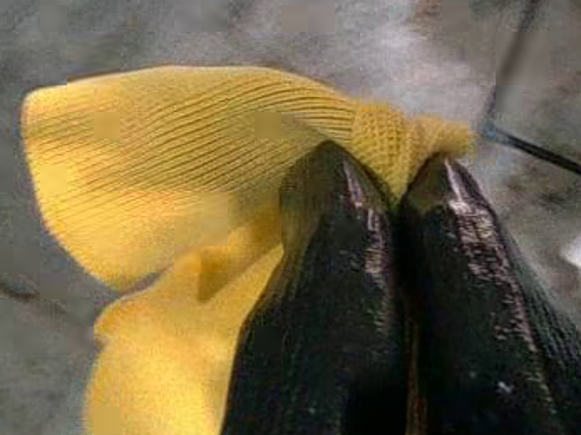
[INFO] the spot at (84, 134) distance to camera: 11 cm
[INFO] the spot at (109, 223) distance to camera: 11 cm
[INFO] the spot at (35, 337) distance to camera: 93 cm
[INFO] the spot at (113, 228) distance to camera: 11 cm
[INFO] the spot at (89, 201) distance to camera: 11 cm
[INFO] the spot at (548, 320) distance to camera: 6 cm
